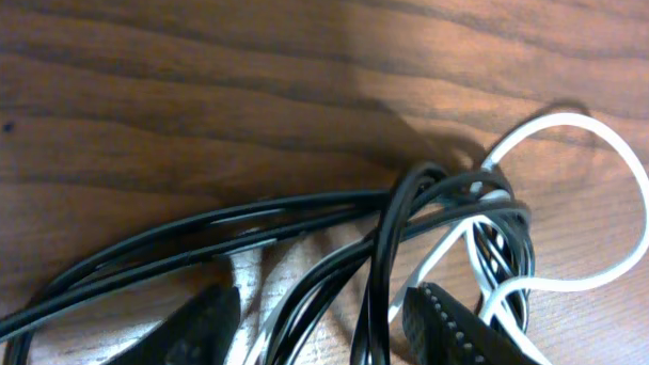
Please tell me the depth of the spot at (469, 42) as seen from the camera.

About 11.1 centimeters

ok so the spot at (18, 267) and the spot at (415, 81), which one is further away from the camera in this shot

The spot at (415, 81)

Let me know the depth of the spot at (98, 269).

About 8.5 centimeters

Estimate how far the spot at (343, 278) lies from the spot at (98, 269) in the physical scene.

About 6.4 centimeters

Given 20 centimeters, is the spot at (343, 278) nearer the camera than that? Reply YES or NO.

YES

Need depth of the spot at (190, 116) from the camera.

About 8.5 centimeters

